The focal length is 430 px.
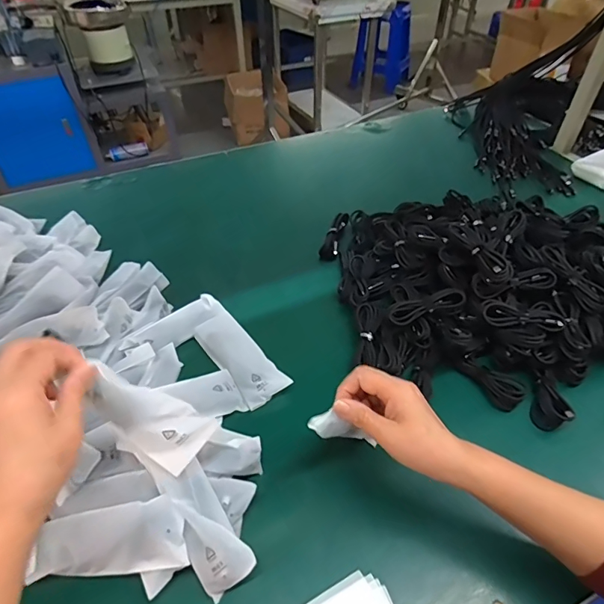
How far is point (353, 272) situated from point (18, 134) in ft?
6.97

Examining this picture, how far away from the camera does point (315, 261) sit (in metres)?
0.76

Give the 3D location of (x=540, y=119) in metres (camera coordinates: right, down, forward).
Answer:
(0.658, -0.505, 1.188)

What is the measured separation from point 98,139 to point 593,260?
2378 mm

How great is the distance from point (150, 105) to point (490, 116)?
5.950 ft

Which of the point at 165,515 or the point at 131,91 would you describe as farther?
the point at 131,91

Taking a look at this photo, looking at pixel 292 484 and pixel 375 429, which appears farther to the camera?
pixel 292 484

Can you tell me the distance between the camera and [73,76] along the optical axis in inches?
76.78

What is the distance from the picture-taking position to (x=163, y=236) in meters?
0.93

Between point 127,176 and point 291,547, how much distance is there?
0.82m

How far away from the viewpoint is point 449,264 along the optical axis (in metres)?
0.64

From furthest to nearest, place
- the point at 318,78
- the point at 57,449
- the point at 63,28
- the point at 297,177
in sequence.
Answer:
the point at 318,78 > the point at 63,28 > the point at 297,177 > the point at 57,449

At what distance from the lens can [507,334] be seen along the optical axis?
56.1 centimetres

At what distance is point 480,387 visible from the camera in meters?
0.56

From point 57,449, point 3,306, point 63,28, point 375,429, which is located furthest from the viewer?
point 63,28

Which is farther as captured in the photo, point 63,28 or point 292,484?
point 63,28

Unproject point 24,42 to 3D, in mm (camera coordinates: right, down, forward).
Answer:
(-1206, -1129, 1867)

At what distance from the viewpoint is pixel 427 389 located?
55.2cm

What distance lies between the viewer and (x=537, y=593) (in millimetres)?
411

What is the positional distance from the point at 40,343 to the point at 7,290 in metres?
0.35

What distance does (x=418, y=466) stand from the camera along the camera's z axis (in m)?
0.38

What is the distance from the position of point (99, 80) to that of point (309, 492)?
2267 mm

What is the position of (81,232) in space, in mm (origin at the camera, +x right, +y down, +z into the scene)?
(-387, -123, 756)
